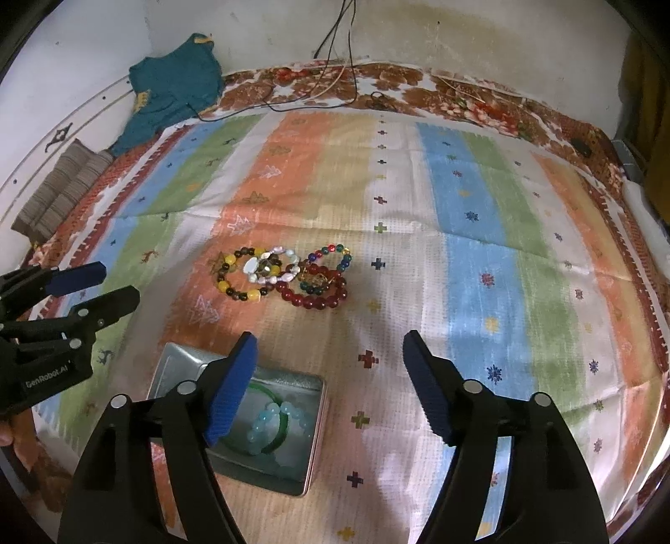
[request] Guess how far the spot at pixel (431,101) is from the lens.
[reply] roughly 59.0 cm
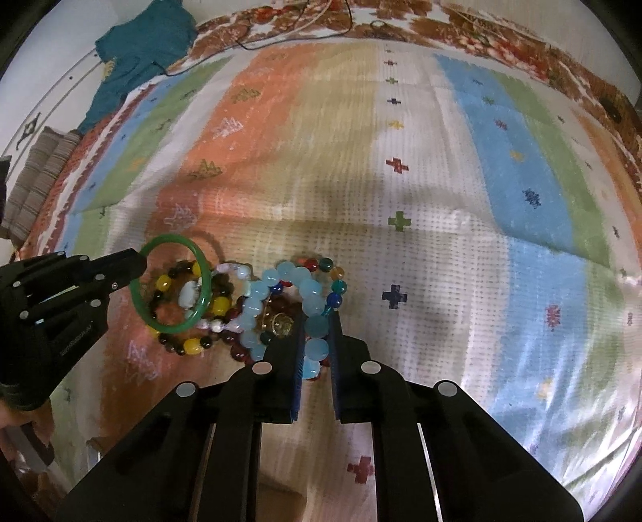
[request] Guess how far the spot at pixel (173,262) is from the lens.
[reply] roughly 18.5 cm
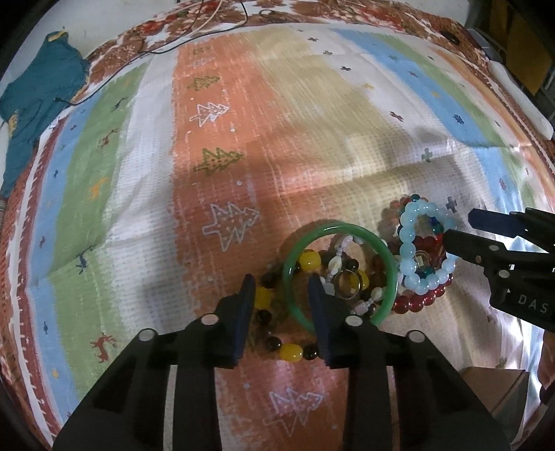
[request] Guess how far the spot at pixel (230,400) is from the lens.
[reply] roughly 9.9 cm
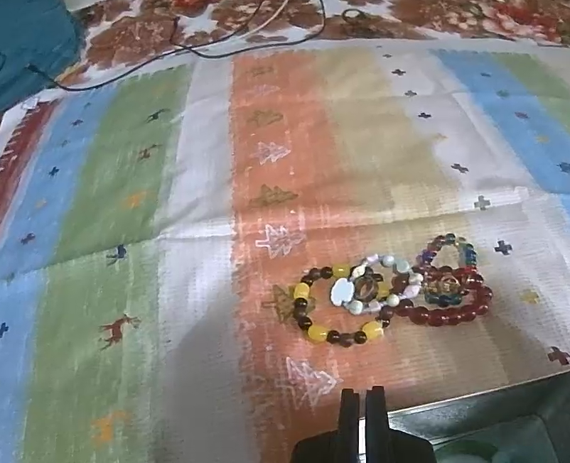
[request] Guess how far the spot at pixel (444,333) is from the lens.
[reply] roughly 29.9 cm
